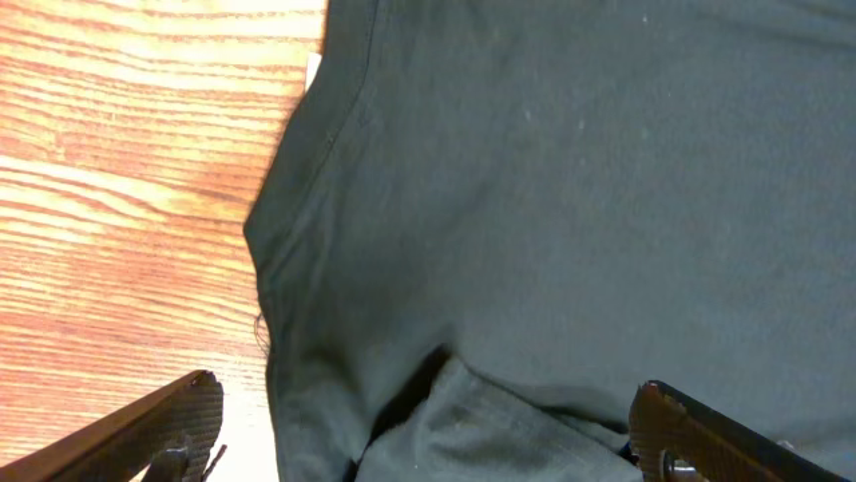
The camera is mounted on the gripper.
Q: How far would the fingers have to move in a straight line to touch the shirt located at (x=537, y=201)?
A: 15.1 cm
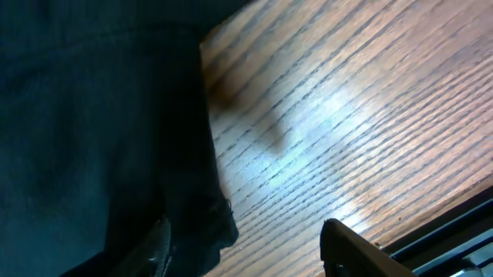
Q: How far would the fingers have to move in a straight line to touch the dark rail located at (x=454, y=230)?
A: 14.1 cm
